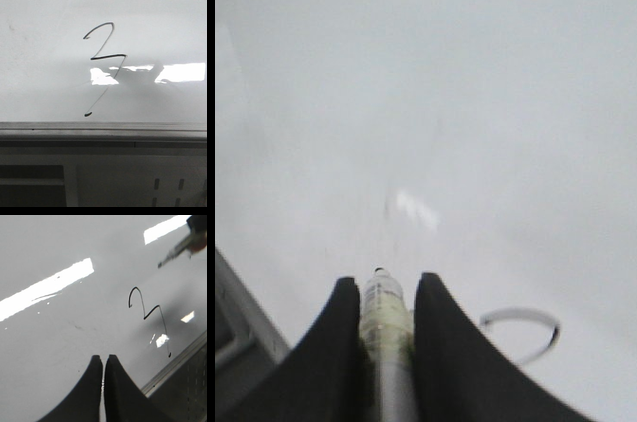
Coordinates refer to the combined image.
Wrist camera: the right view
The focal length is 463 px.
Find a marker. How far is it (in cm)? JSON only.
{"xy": [383, 337], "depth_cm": 9.4}
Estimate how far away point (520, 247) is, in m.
0.30
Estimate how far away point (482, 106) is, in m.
0.33
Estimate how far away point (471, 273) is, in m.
0.32
